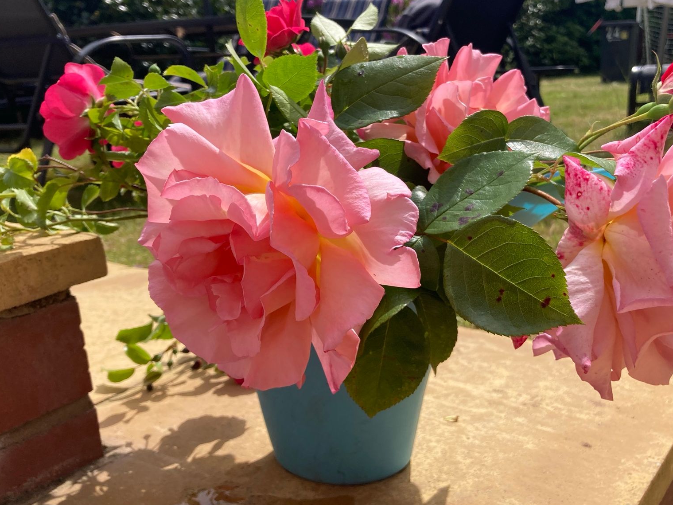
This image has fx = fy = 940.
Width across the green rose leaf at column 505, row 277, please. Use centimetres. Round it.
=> 5 centimetres
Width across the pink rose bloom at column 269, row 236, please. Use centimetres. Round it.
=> 13 centimetres
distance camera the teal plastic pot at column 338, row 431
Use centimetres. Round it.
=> 57 centimetres
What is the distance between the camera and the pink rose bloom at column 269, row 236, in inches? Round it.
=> 16 inches
